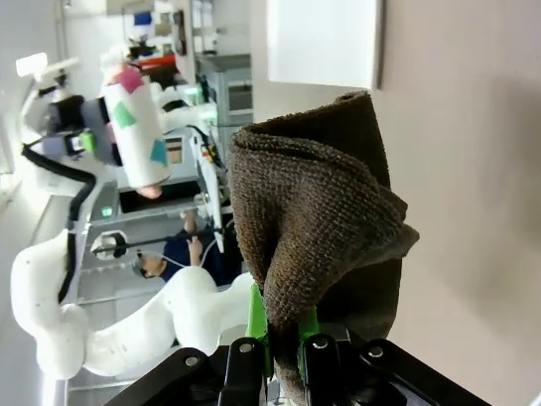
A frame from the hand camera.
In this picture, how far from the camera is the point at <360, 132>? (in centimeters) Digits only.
13.4
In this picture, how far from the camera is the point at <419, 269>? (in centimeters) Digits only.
32.8
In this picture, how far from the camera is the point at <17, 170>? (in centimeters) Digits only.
276.6
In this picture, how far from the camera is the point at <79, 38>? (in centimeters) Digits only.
459.1
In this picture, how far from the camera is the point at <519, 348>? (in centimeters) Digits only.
20.7
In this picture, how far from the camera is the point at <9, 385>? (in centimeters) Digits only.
181.4
